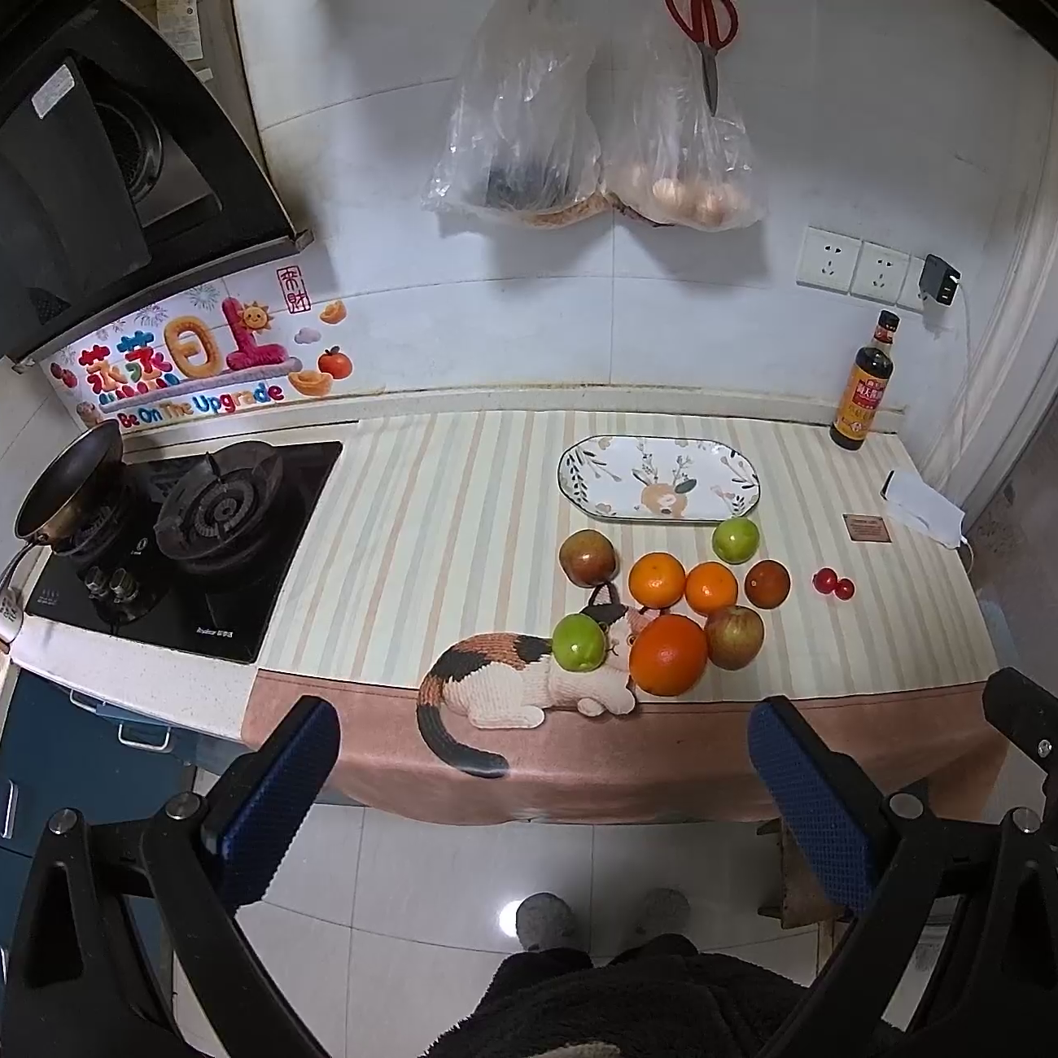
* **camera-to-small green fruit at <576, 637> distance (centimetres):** 50
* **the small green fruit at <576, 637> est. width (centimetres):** 5
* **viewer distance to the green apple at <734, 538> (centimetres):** 56
